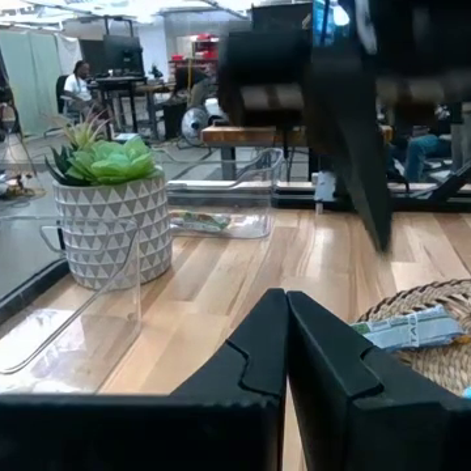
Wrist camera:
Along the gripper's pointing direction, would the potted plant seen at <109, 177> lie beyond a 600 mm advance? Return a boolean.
False
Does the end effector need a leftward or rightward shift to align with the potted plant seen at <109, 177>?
Left
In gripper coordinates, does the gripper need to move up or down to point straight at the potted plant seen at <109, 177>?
Down
